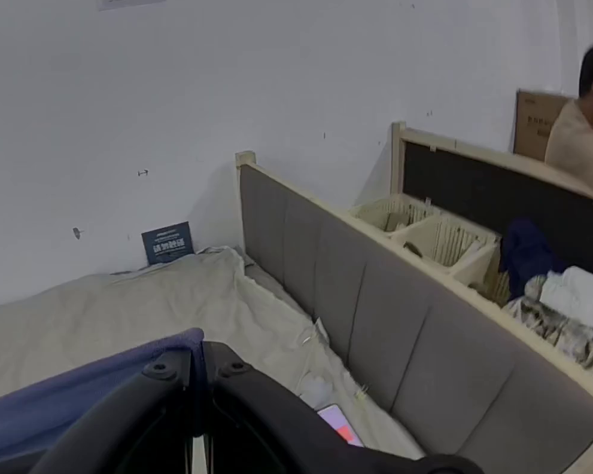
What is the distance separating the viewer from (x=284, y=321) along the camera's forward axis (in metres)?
0.85

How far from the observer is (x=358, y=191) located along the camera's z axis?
1576mm

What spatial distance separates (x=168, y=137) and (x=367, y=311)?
818 mm

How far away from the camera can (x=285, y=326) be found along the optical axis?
32.73 inches

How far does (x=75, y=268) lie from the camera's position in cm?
101.4

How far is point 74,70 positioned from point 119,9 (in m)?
0.24

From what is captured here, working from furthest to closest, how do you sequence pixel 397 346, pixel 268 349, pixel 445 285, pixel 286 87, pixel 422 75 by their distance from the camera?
pixel 422 75 → pixel 286 87 → pixel 268 349 → pixel 397 346 → pixel 445 285

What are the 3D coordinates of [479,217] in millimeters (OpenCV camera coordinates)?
(770, -59, 1324)

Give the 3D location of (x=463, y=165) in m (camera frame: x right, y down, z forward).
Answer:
(0.705, -0.270, 1.312)

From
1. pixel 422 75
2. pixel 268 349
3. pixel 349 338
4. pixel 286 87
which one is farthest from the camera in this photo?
pixel 422 75

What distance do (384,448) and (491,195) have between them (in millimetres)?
1051

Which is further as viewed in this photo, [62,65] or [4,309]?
[4,309]

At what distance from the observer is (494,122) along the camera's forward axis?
200.5 centimetres

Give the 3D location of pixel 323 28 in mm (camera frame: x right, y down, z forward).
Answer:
(147, -799, 1173)

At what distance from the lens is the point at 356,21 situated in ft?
4.07

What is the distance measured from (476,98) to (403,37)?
2.423ft

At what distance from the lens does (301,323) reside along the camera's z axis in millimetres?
819

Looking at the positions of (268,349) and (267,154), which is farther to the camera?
(267,154)

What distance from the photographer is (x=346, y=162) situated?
147.2cm

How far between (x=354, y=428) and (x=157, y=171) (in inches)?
37.20

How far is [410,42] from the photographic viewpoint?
56.45 inches

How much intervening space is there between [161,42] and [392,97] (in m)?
1.06

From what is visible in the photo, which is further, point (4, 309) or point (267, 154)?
point (267, 154)
